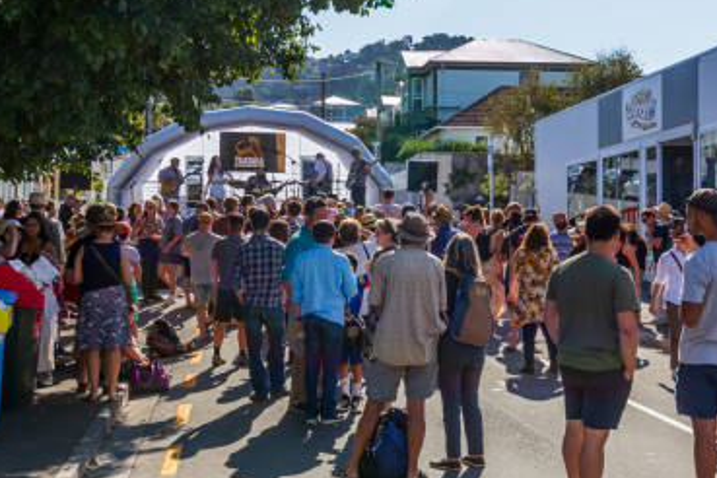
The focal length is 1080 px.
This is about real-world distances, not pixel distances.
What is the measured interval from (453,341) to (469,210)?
7.08 metres

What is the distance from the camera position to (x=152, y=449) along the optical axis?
9002 mm

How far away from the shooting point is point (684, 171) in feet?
86.0

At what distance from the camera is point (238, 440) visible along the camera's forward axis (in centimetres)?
922

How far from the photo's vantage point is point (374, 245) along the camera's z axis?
40.7ft

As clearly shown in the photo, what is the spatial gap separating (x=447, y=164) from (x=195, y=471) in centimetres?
4404

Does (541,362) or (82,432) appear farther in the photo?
(541,362)

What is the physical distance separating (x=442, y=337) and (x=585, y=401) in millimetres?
1646

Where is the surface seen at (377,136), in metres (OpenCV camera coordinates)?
(1.41, -7.40, 78.17)

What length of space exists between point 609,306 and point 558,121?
30.2 meters

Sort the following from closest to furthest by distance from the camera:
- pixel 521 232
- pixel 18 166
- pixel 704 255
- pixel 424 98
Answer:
pixel 704 255 → pixel 18 166 → pixel 521 232 → pixel 424 98

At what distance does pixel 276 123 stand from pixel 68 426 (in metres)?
27.0

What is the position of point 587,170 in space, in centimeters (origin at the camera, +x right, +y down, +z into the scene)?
(695, -209, 3261)

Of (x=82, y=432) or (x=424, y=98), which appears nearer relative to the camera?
(x=82, y=432)

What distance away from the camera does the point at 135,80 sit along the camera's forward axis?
10.3 m

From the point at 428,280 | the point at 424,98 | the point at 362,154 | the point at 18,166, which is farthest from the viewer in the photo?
the point at 424,98

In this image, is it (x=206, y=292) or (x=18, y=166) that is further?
(x=206, y=292)

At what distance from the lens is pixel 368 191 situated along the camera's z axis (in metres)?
35.1

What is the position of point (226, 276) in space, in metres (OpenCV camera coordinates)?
(-1.43, 0.41, 11.74)

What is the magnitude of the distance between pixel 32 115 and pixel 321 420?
3830 mm

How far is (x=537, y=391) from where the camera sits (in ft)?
37.7

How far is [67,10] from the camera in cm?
905

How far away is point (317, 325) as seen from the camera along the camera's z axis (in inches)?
373
